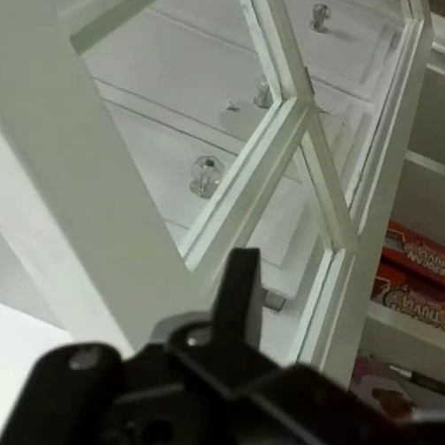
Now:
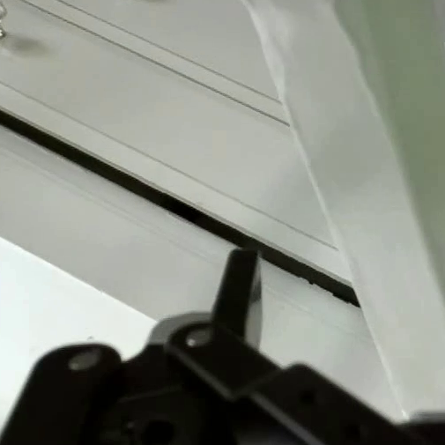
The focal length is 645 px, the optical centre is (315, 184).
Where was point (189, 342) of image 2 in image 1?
on the gripper
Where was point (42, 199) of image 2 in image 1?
out of view
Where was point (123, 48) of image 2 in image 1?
out of view
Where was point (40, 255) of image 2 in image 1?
out of view
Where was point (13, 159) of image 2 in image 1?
out of view
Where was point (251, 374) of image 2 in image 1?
on the gripper
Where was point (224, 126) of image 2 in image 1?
out of view
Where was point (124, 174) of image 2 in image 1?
out of view
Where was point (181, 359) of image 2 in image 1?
on the gripper
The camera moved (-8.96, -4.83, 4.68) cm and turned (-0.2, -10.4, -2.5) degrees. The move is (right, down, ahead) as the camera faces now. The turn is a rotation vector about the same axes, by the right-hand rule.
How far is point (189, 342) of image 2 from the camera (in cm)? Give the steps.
Match in image 1: it moves with the camera, so can't triangulate
Depth by eye ≈ 11.2 cm
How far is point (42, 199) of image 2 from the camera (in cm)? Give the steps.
Match in image 1: out of view, so can't triangulate
Depth by eye ≈ 48.6 cm
